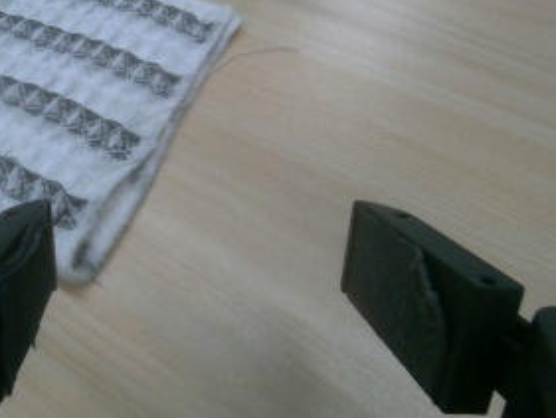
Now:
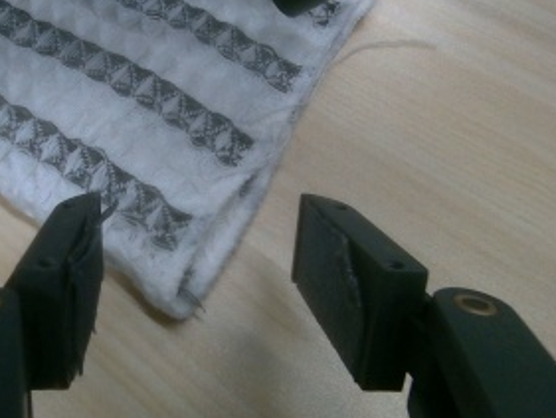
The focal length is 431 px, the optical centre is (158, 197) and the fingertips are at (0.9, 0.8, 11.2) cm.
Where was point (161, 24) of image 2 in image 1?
[66, 56]
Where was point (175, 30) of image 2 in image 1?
[77, 60]
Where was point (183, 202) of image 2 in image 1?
[80, 191]
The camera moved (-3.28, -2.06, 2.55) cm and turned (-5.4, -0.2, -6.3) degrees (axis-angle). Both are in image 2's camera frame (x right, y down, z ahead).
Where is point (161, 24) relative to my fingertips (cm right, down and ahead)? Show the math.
In image 1: (66, 56)
Lens distortion: small
Without the rotation = (66, 56) rotated by (5.4, 0.2, 6.3) degrees = (83, 0)
Disparity in x = 83 - 161 = -78 px
Pixels from centre = 83 - 158 = -75 px
Depth = (focal length × move right - pixels from centre × move ahead) / disparity = (431 × (-3.28) - (-75) × 2.55) / (-78) = (-1413.68 - (-191.25)) / (-78) = -1222.43 / (-78) = 15.7 cm
Right of the camera = (x - centre x) × depth / focal length = (161 - 158) × 15.7 / 431 = 0.1 cm
Down from the camera = (y - centre y) × depth / focal length = (24 - 197) × 15.7 / 431 = -6.3 cm
From the fingertips = (right, down, depth) - fingertips = (0.1, -6.3, 15.7) - (0.9, 0.8, 11.2) = (-0.8, -7.1, 4.5) cm
Would closing now pinch that exact spot? no
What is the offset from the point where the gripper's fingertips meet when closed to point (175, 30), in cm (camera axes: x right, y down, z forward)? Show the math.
In image 1: (77, 60)
Lens distortion: small
Without the rotation = (77, 60) rotated by (5.4, 0.2, 6.3) degrees = (94, 6)
Disparity in x = 94 - 175 = -81 px
Pixels from centre = 94 - 158 = -64 px
Depth = (focal length × move right - pixels from centre × move ahead) / disparity = (431 × (-3.28) - (-64) × 2.55) / (-81) = (-1413.68 - (-163.2)) / (-81) = -1250.48 / (-81) = 15.4 cm
Right of the camera = (x - centre x) × depth / focal length = (175 - 158) × 15.4 / 431 = 0.6 cm
Down from the camera = (y - centre y) × depth / focal length = (30 - 197) × 15.4 / 431 = -6.0 cm
From the fingertips = (right, down, depth) - fingertips = (0.6, -6.0, 15.4) - (0.9, 0.8, 11.2) = (-0.3, -6.8, 4.2) cm
Would closing now pinch that exact spot? no
